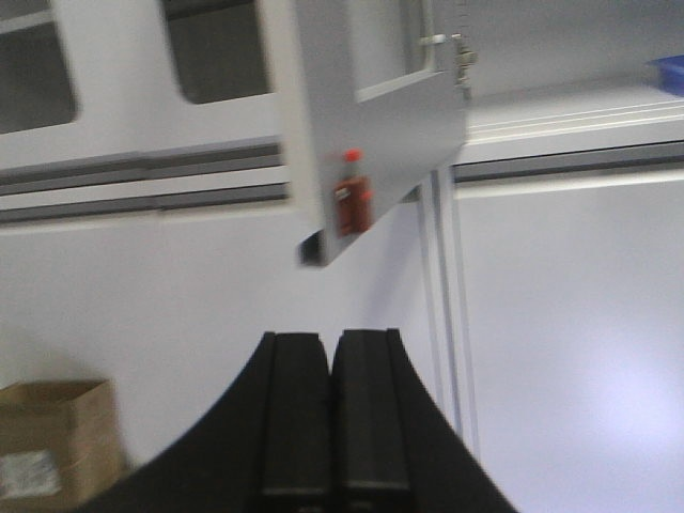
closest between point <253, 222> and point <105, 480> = Point <253, 222>.
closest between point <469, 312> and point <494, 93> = Point <469, 312>.
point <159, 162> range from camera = 83.0 cm.
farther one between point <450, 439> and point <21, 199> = Point <21, 199>.
